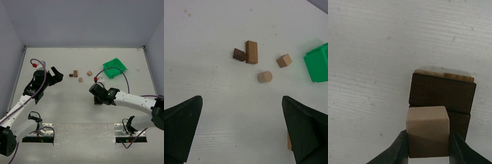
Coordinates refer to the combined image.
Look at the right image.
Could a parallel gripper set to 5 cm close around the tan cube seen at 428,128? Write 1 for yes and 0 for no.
1
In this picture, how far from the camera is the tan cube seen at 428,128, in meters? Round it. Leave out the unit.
0.15
